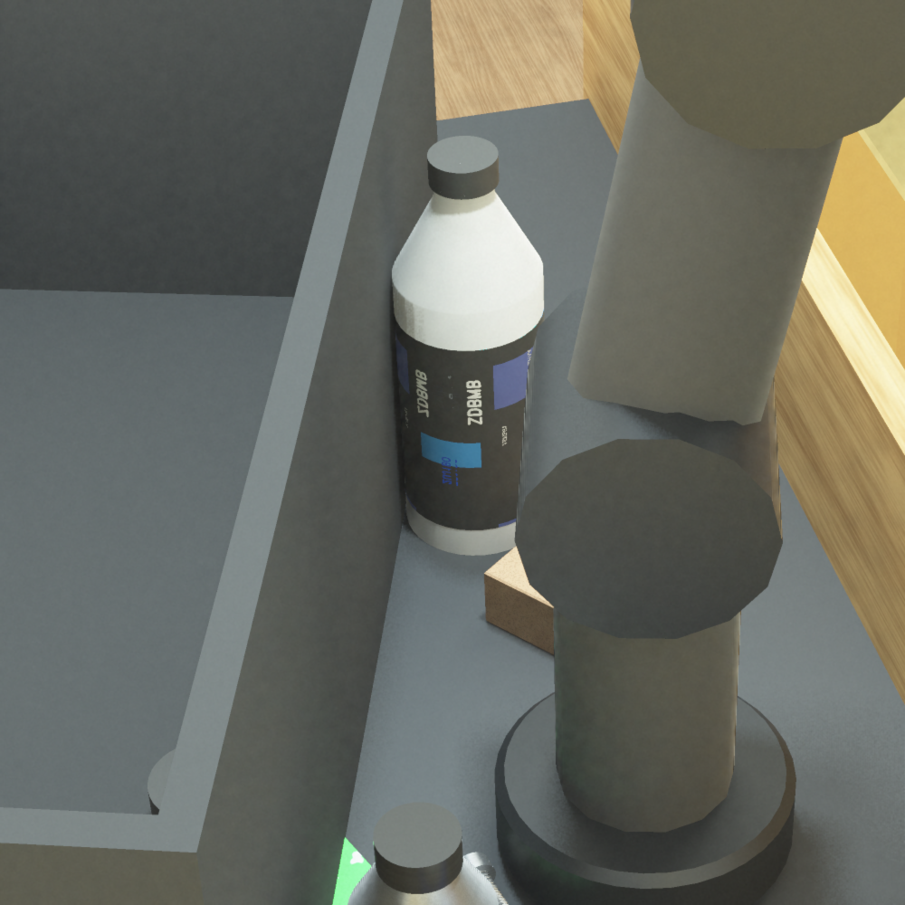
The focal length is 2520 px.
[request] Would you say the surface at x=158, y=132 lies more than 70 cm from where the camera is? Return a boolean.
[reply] true
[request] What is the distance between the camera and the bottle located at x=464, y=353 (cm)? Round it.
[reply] 108 cm
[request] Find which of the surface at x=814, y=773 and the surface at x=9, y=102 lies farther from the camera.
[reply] the surface at x=9, y=102
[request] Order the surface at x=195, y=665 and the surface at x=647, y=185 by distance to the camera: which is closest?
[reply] the surface at x=647, y=185
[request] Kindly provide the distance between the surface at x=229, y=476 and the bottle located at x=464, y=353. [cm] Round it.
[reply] 17 cm
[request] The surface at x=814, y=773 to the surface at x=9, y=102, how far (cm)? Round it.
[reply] 53 cm
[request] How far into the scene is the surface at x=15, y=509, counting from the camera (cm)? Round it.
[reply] 119 cm
